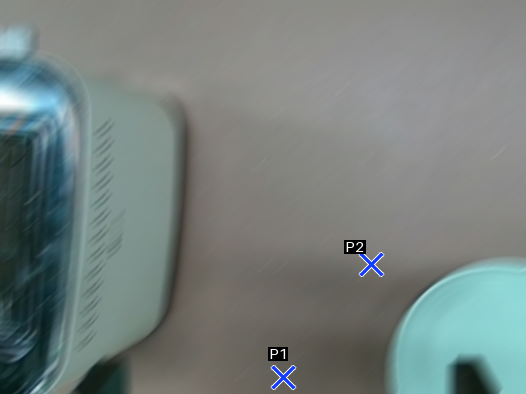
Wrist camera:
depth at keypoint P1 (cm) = 54.3
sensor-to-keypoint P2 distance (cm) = 51.4
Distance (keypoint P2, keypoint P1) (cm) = 14.2
